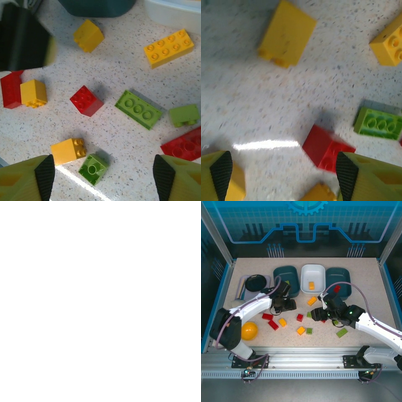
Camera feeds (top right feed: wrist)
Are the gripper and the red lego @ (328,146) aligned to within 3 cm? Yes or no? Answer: No.
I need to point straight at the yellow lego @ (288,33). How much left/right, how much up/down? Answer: Along its own axes, the gripper should go toward the yellow lego @ (288,33) by 0.2 cm right and 6.2 cm up.
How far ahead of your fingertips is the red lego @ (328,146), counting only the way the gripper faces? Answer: Along the tool axis, the red lego @ (328,146) sits beyond the tool tip by 4.7 cm.
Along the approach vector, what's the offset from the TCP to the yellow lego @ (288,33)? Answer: Only counting the approach direction, the yellow lego @ (288,33) is forward of the fingertip plane by 6.2 cm.
